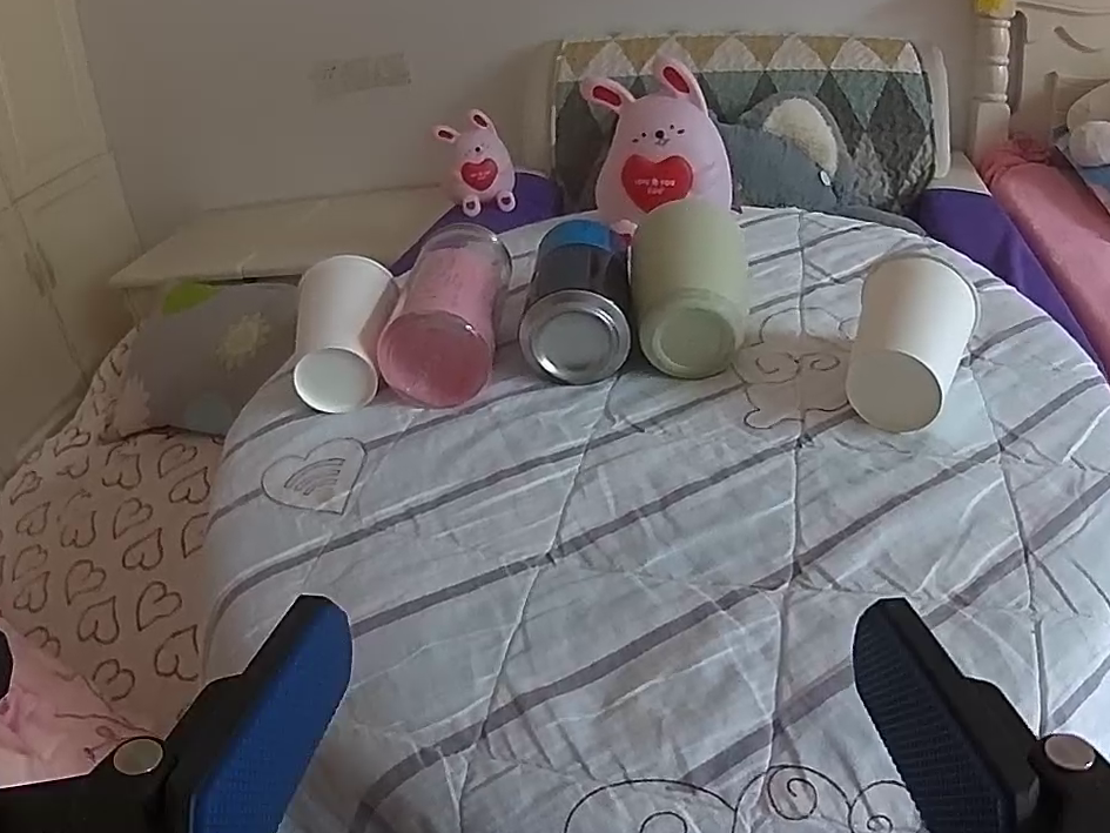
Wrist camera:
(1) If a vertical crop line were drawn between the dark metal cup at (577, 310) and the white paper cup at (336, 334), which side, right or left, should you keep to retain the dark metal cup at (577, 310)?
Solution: right
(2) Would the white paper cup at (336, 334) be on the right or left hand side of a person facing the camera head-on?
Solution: right
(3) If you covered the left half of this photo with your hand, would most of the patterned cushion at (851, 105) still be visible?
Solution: yes
